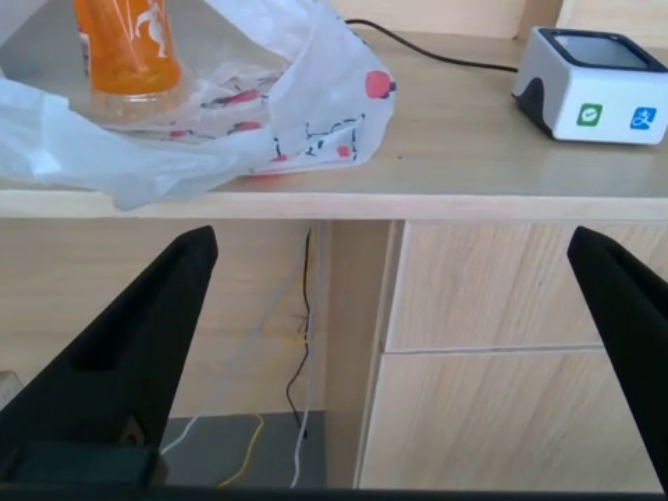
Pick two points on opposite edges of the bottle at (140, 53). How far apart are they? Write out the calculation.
Real span ≈ 6.4 cm
Endpoints: (86, 63), (173, 48)
Span in the image = √((173 − 86)² + (63 − 48)²) = 88 px
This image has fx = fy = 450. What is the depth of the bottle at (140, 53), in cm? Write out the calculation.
Depth = focal length × real span / span in the image = 450 × 6.4 / 88 = 32.7 cm
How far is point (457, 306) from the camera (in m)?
0.360
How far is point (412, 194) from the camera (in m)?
0.283
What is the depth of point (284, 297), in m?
0.892
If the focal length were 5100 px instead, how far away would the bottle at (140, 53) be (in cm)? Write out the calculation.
Depth = focal length × real span / span in the image = 5100 × 6.4 / 88 = 370.9 cm
